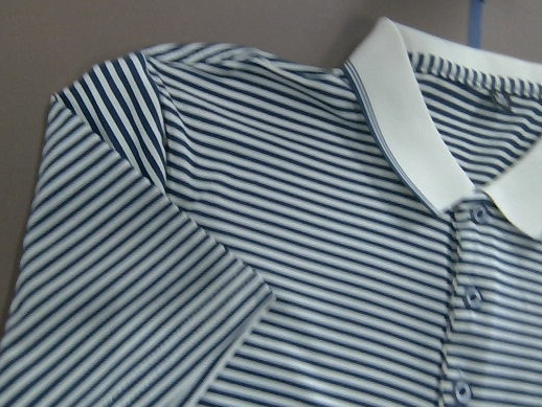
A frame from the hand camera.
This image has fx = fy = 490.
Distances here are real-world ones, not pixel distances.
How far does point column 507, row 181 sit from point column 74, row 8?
10.3 in.

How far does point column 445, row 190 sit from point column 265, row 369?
5.5 in.

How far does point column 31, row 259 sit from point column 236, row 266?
3.7 in.

